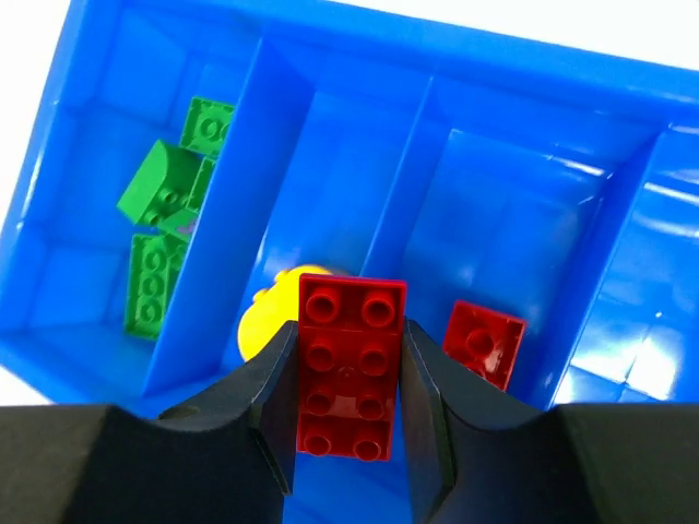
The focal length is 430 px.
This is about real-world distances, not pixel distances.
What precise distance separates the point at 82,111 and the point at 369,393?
204 millimetres

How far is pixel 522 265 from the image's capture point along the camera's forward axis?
208 mm

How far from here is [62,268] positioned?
0.235 m

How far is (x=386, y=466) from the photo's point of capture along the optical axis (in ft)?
0.726

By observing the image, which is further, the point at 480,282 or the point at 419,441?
the point at 480,282

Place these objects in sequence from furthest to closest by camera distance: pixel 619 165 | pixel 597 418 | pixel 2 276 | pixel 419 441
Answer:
pixel 2 276
pixel 619 165
pixel 419 441
pixel 597 418

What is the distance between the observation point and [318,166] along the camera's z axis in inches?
9.62

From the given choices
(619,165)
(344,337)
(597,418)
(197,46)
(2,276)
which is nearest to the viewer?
(597,418)

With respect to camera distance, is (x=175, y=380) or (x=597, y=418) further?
(x=175, y=380)

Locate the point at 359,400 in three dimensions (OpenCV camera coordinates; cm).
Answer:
(0.1, 4.0, 12.8)

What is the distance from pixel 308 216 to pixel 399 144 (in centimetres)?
6.4

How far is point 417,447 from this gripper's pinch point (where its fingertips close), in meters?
0.054

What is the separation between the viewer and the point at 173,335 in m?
0.212

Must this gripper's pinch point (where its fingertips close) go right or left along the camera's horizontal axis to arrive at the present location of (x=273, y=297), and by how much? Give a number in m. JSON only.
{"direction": "left", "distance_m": 0.039}

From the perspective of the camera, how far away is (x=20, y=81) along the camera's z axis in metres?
0.331

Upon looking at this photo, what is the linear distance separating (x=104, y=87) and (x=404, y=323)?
202mm

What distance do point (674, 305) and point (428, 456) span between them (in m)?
0.163

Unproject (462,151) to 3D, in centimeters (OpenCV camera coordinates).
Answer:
(5.4, -5.9, 21.8)

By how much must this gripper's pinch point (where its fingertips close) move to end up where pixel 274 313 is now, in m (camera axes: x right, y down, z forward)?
(-0.038, 0.001, 0.063)

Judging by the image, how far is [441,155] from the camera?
0.727 feet

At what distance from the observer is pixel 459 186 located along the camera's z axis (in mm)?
219

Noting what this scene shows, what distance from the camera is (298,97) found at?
233 millimetres

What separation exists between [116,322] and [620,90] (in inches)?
11.39

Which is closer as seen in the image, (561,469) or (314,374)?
(561,469)

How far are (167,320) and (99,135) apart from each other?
0.358 ft

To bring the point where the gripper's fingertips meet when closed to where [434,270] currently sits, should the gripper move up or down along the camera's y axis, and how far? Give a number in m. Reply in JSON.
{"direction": "up", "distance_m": 0.020}

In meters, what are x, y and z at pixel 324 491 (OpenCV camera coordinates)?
(-0.014, 0.099, 0.189)
